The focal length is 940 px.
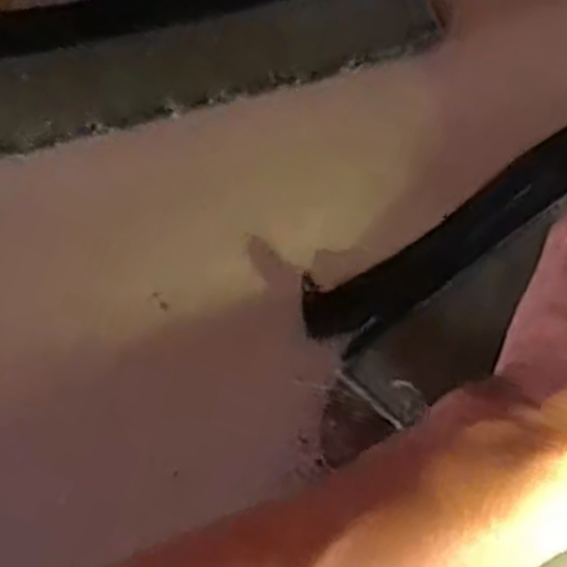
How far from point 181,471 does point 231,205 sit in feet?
0.330

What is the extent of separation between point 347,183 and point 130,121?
0.287 ft

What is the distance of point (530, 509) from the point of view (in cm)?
23.8

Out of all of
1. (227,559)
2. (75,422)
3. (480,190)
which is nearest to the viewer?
(227,559)

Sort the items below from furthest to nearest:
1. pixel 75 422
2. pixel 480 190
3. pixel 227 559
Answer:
pixel 480 190 > pixel 75 422 > pixel 227 559

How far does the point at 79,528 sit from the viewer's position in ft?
0.945

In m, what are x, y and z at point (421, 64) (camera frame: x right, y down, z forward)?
(0.054, -0.085, 0.361)

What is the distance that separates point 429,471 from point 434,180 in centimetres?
13.1

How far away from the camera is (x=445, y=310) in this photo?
309mm

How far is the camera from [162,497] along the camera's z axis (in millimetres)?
290

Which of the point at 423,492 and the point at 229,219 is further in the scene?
the point at 229,219

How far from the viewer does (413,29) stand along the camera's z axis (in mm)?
365

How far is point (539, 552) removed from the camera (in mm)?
241

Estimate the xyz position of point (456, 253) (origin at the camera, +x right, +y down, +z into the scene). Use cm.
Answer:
(6.0, -1.1, 32.2)

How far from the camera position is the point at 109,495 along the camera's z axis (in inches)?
11.49

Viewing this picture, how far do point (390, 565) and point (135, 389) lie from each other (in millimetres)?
113

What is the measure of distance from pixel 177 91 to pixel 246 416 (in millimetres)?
135

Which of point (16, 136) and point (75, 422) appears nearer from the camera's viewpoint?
point (75, 422)

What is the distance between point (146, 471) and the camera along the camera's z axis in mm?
295

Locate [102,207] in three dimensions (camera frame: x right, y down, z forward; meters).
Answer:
(-0.065, -0.027, 0.346)

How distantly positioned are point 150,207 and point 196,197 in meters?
0.017

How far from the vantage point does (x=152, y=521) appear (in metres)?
0.286

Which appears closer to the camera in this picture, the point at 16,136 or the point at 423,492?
the point at 423,492
